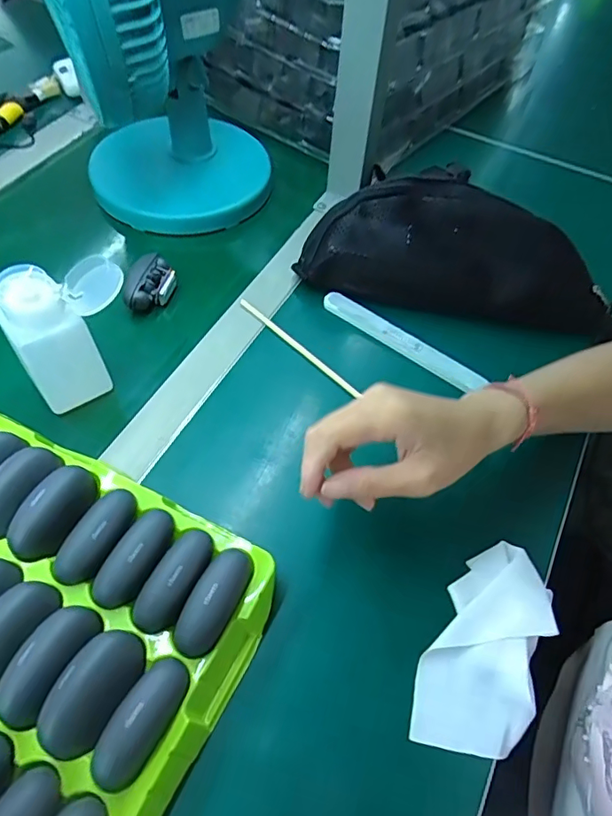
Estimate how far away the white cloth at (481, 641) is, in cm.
33.2
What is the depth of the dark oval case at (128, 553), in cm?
31.7
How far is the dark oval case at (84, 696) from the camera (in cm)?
28.2
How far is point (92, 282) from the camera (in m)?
0.352
